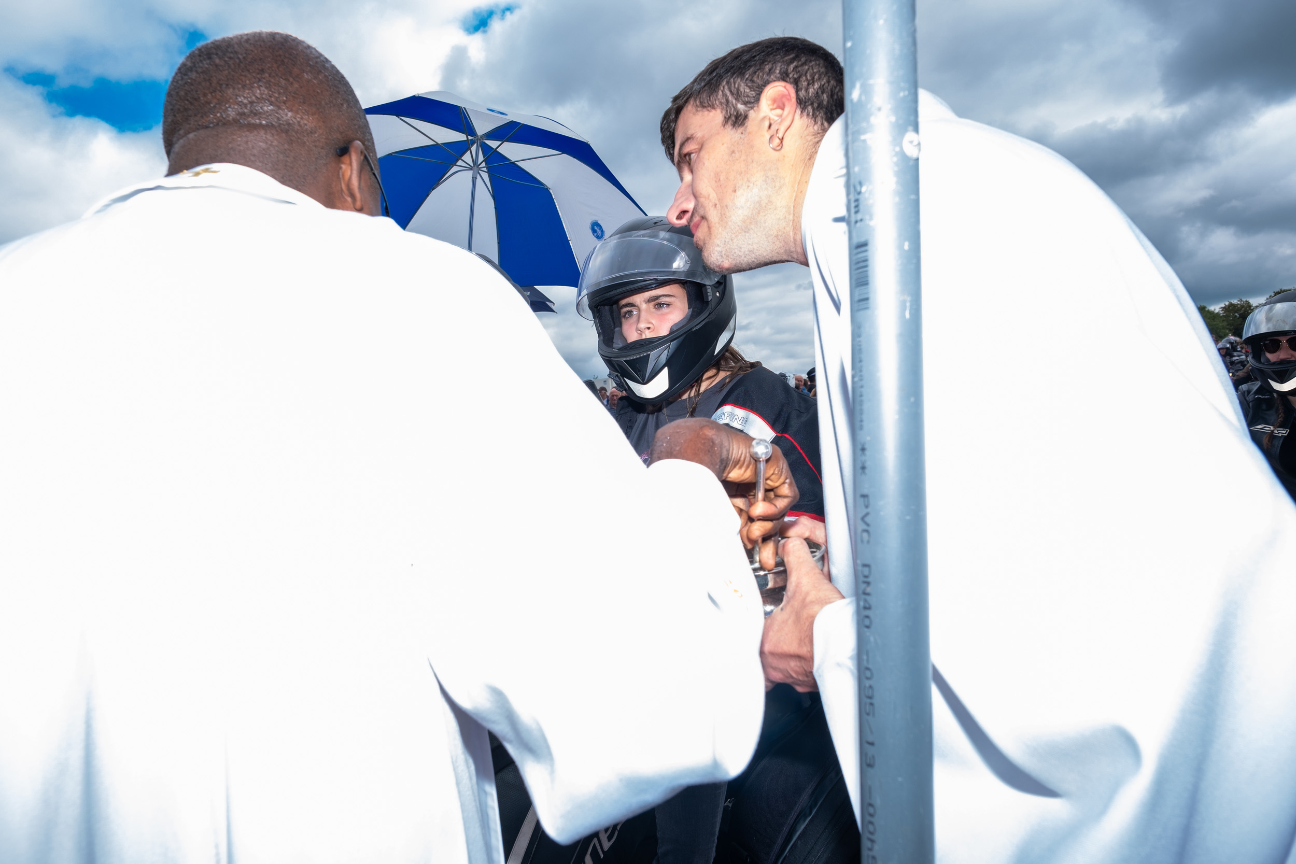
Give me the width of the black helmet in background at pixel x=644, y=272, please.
Roughly 0.24 m.
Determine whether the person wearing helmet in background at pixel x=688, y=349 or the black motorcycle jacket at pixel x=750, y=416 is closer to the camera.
The nearer one is the black motorcycle jacket.
